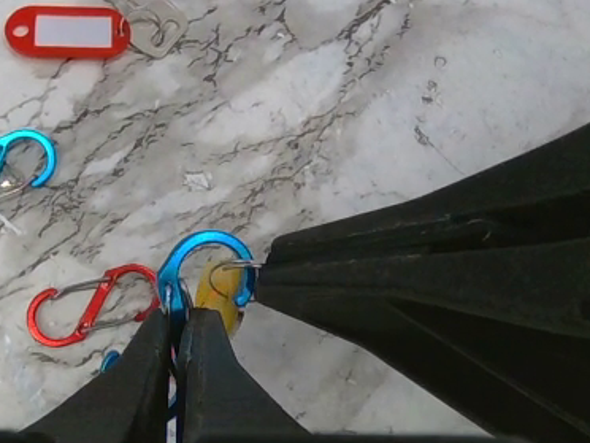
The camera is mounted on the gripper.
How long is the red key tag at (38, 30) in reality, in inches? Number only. 1.9
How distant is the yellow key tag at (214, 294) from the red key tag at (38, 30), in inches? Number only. 5.9
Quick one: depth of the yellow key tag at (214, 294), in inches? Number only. 6.1
